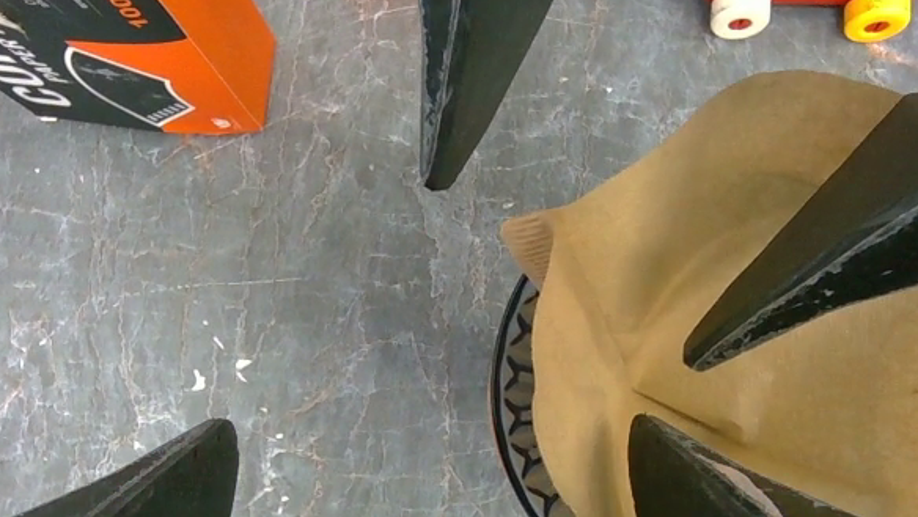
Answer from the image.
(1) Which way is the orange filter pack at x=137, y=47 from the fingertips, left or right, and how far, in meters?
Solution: left 0.122 meters
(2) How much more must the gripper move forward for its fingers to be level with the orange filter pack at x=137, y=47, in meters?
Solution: 0.197 meters
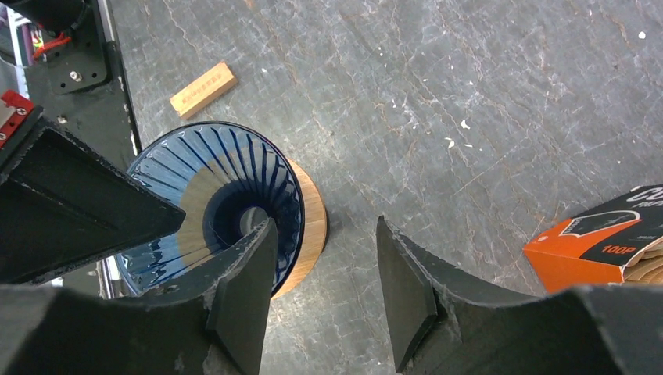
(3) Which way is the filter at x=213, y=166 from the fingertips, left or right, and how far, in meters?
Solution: left 0.063 meters
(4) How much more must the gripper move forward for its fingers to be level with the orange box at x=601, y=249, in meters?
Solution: 0.034 meters
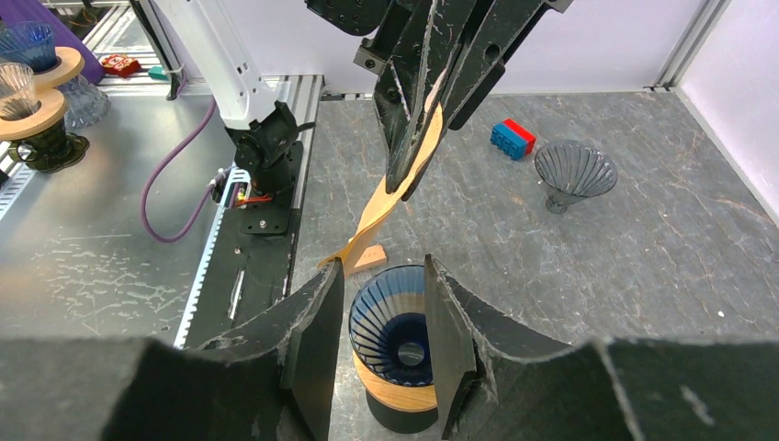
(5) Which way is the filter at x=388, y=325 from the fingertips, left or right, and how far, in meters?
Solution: right 0.002 meters
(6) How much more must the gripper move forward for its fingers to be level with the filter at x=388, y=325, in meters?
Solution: 0.065 meters
